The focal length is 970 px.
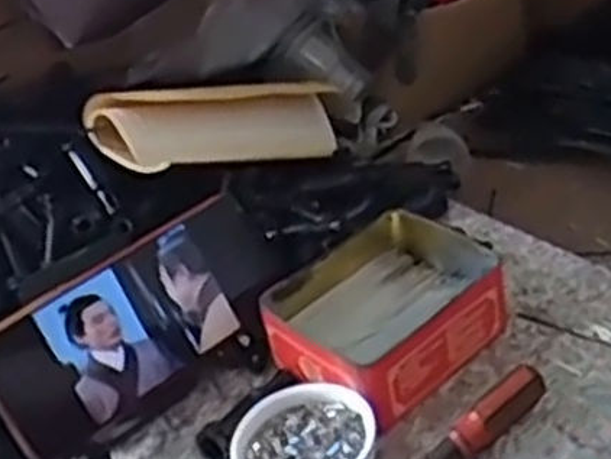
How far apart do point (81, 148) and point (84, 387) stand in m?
0.19

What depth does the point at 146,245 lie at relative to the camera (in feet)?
1.94

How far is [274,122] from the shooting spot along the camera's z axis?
0.79 m

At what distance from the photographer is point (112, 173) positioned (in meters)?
0.68

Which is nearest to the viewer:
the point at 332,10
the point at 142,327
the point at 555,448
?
the point at 555,448

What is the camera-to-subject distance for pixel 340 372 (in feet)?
1.82

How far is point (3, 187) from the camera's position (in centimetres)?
68.3

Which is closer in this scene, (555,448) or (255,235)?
(555,448)

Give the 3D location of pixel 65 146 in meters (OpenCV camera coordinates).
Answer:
(-0.159, -0.057, 0.691)

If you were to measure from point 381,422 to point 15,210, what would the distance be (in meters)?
0.27

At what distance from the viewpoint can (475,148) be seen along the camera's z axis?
32.98 inches

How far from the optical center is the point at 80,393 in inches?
22.40

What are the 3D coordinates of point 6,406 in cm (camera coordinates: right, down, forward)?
(-15.2, 8.9, 55.5)

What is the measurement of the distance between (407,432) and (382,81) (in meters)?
0.38

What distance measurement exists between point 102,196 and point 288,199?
0.12 m

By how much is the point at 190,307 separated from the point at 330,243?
0.10 m

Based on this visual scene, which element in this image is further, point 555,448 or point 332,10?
point 332,10

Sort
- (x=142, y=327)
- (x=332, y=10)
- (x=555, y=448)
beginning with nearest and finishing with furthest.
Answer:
(x=555, y=448)
(x=142, y=327)
(x=332, y=10)

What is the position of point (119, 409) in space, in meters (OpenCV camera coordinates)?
(-0.100, 0.097, 0.580)

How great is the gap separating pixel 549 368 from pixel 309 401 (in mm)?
142

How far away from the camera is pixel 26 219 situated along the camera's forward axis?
0.66 metres

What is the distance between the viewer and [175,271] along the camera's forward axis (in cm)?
59.9
